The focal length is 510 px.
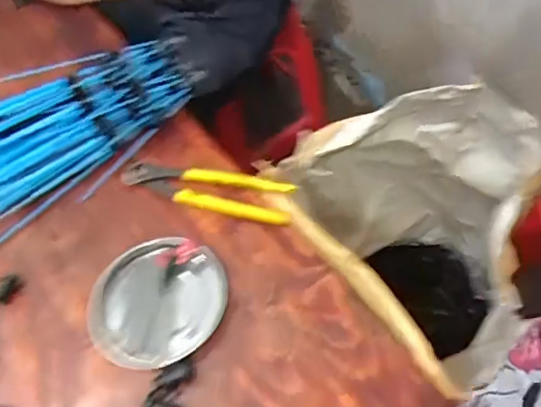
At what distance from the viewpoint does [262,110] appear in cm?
152.9

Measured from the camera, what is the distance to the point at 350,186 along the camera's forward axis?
0.855 meters

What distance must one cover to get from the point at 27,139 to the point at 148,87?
15.9cm

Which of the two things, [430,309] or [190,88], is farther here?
[430,309]

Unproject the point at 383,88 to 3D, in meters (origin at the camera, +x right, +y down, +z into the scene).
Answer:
(0.351, -0.353, 1.565)

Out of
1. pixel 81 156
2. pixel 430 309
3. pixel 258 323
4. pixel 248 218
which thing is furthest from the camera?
pixel 430 309

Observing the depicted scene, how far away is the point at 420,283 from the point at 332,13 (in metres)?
0.866

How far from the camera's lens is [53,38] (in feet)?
2.593

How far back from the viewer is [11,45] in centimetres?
77.7

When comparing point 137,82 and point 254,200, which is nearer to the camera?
point 254,200

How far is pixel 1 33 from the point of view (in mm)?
780

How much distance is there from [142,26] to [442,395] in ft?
2.706

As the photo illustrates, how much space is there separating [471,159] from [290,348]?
1.313 ft

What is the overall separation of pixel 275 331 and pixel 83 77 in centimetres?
39.1

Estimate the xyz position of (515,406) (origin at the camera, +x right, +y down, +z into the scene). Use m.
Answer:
(0.144, 0.119, 0.298)

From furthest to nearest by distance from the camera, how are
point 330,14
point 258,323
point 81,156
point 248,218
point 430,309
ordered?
point 330,14 → point 430,309 → point 81,156 → point 248,218 → point 258,323

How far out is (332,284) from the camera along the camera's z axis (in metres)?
0.531

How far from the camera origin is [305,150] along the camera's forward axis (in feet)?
2.380

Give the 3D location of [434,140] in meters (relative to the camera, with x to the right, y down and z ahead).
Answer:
(0.229, -0.088, 0.706)

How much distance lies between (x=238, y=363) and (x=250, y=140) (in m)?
1.223

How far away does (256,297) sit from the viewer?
0.534 m

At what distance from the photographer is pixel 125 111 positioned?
2.103 feet

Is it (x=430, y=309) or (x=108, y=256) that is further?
(x=430, y=309)
